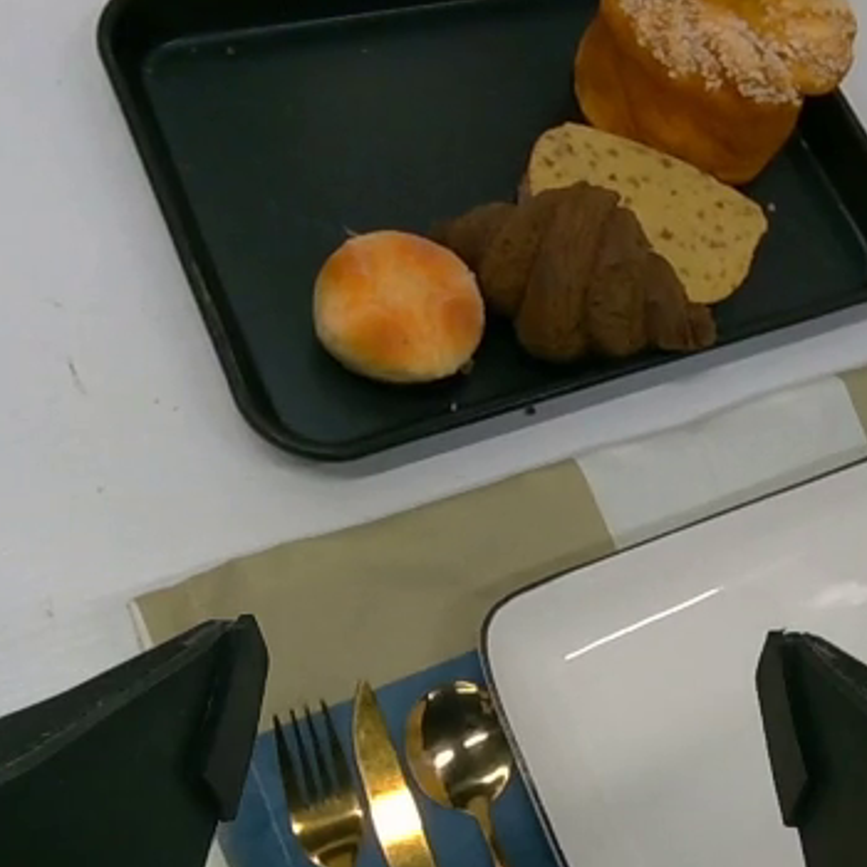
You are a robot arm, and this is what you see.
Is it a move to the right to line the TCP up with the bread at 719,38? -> yes
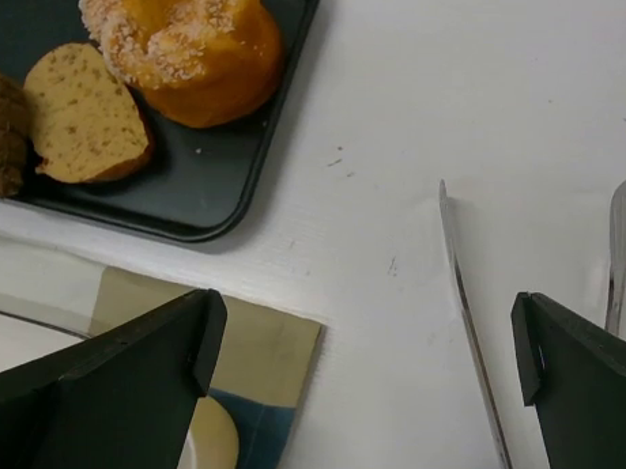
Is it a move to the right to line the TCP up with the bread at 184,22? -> no
